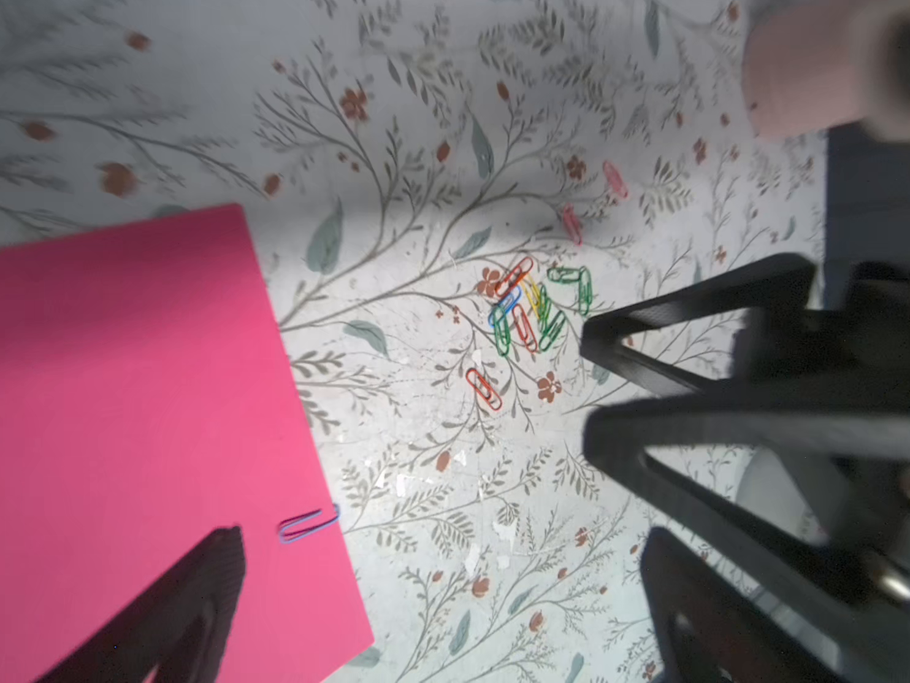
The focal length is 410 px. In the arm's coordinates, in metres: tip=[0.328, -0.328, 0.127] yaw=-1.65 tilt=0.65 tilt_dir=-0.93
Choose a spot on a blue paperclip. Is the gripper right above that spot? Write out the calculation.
Blue paperclip: pixel (308, 523)
Going straight down, the gripper lands at: (318, 418)
Gap right in the image ~ -0.005 m
Gap up in the image ~ -0.046 m
Image right, in the arm's axes = (cos(yaw), sin(yaw)) = (cos(-1.65), sin(-1.65)) = (-0.079, -0.997)
Image up, in the arm's axes = (-sin(yaw), cos(yaw)) = (0.997, -0.079)
Move = gap right * image right + gap up * image up = -0.005 * (-0.079, -0.997) + (-0.046) * (0.997, -0.079) = (-0.045, 0.009) m
Target = tip + move = (0.328, -0.328) + (-0.045, 0.009) = (0.283, -0.319) m
Length of the move = sqrt((-0.045)**2 + 0.009**2) = 0.046 m
Lined up (within 0.02 m)? 0.046 >= 0.02, so no
